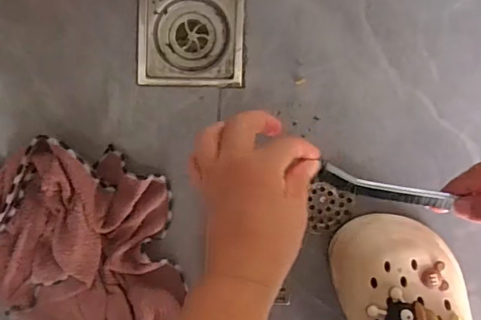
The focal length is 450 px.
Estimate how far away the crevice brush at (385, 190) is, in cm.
35.5
